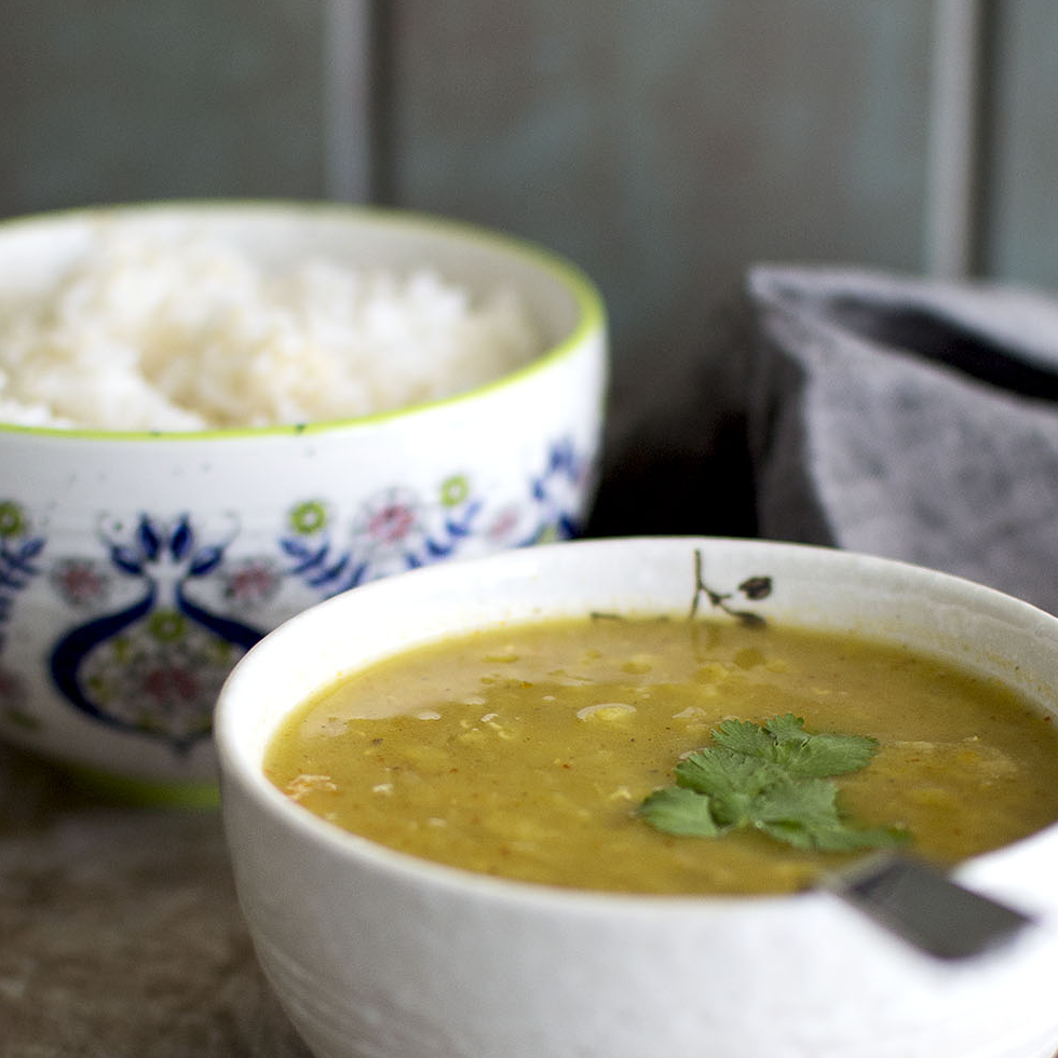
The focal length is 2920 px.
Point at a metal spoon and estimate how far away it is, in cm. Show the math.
Location: (926, 906)
Edges: (826, 877), (1014, 935)
Span in the image = √((1014 − 826)² + (935 − 877)²) = 197 px
True span ≈ 2.6 cm
Depth = focal length × true span ÷ span in the image = 2920 × 2.6 ÷ 197 = 38.5 cm
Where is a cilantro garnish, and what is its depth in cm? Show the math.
Location: (769, 787)
Edges: (641, 801), (901, 831)
Span in the image = √((901 − 641)² + (831 − 801)²) = 262 px
True span ≈ 3.9 cm
Depth = focal length × true span ÷ span in the image = 2920 × 3.9 ÷ 262 = 43.5 cm
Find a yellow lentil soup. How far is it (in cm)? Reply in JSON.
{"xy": [622, 736], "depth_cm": 45.3}
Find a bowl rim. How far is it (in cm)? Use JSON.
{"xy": [656, 901], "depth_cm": 38.3}
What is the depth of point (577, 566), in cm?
49.3
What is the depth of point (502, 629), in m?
0.49
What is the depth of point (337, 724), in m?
0.46
